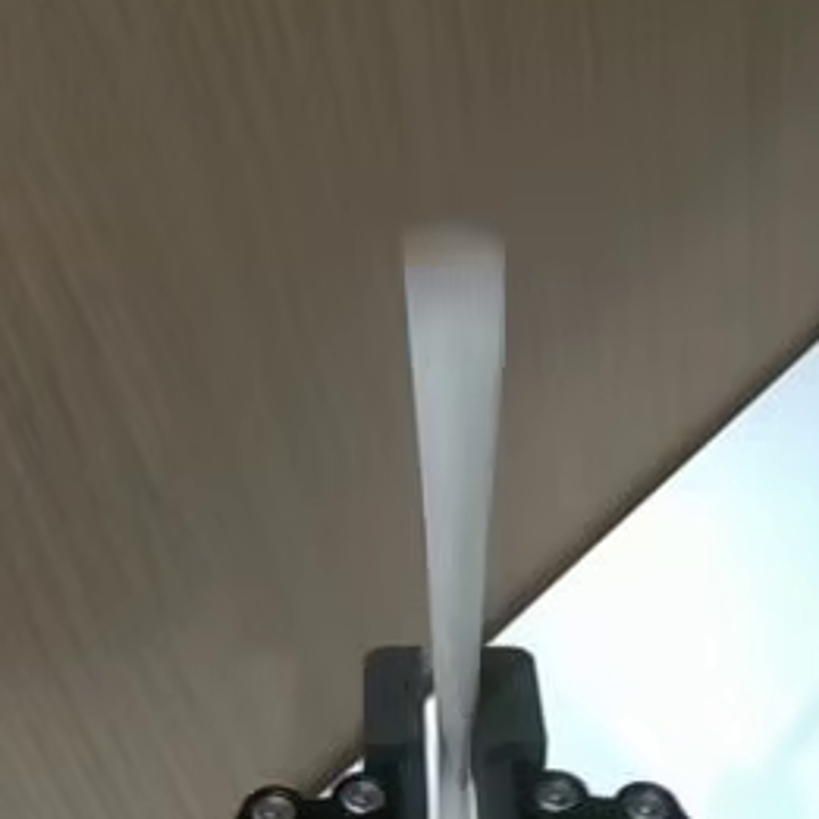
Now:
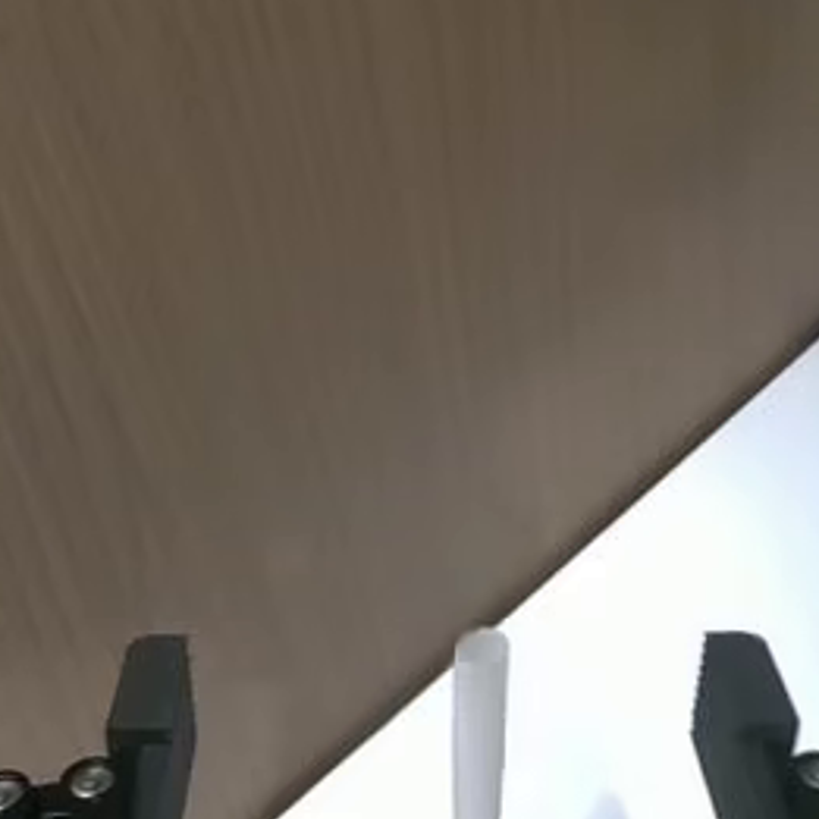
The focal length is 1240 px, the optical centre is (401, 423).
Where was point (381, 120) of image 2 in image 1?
[398, 108]
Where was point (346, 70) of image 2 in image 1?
[362, 57]
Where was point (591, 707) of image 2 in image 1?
[612, 703]
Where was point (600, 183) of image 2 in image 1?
[626, 164]
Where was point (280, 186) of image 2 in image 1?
[293, 181]
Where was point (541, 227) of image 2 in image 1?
[564, 212]
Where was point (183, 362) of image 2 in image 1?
[193, 366]
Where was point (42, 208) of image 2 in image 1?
[43, 214]
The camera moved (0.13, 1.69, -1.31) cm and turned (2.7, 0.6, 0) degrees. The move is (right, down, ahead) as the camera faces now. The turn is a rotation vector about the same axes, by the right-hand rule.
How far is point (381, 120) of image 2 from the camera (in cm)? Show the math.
In image 1: (398, 108)
Lens distortion: small
With the camera's turn undone = (398, 108) rotated by (-2.7, -0.6, 0) degrees = (385, 169)
Shift in y = 169 − 120 = 49 px
Pixels from centre = 169 − 423 = -254 px
Depth = (focal length × move down − pixels from centre × move ahead) ÷ shift = (1240 × 1.69 − (-254) × (-1.31)) ÷ 49 = (2095.6 − 332.74) ÷ 49 = 1762.86 ÷ 49 = 36.0 cm
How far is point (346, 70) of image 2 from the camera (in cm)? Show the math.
In image 1: (362, 57)
Lens distortion: small
With the camera's turn undone = (362, 57) rotated by (-2.7, -0.6, 0) degrees = (350, 120)
Shift in y = 120 − 70 = 50 px
Pixels from centre = 120 − 423 = -303 px
Depth = (focal length × move down − pixels from centre × move ahead) ÷ shift = (1240 × 1.69 − (-303) × (-1.31)) ÷ 50 = (2095.6 − 396.93) ÷ 50 = 1698.67 ÷ 50 = 34.0 cm
